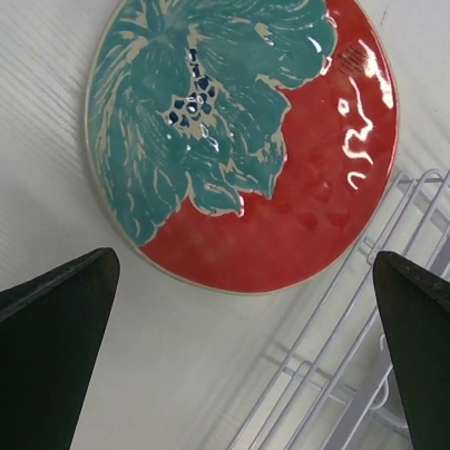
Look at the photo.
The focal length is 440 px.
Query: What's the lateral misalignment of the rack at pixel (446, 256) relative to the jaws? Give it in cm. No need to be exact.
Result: right by 10 centimeters
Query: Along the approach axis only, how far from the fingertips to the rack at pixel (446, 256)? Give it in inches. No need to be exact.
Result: 2 inches
